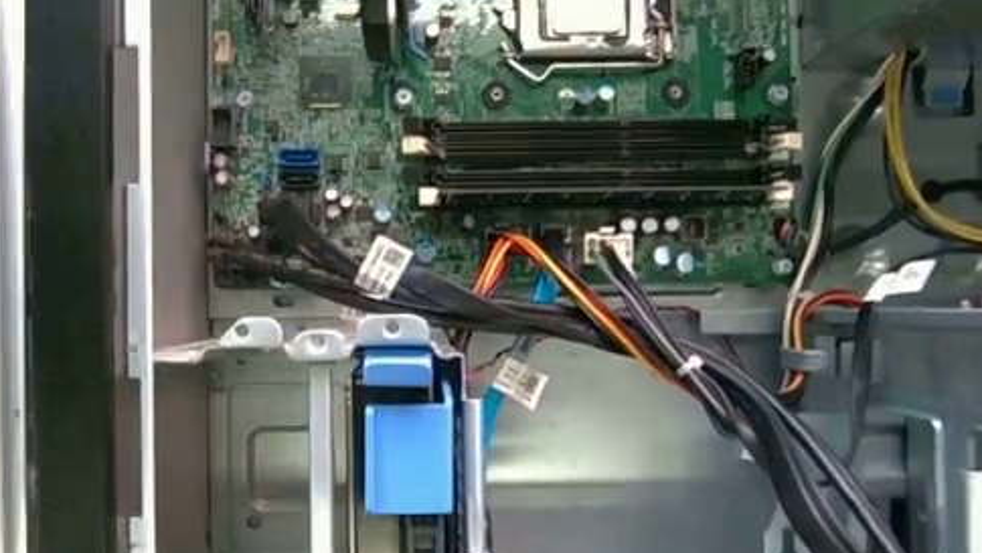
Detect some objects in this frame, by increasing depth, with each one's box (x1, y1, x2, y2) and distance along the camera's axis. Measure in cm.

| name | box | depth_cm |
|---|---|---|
| blue plastic latch | [360, 346, 435, 389] | 18.9 |
| blue plastic latch | [362, 385, 456, 517] | 19.2 |
| blue plastic latch | [921, 57, 972, 115] | 34.4 |

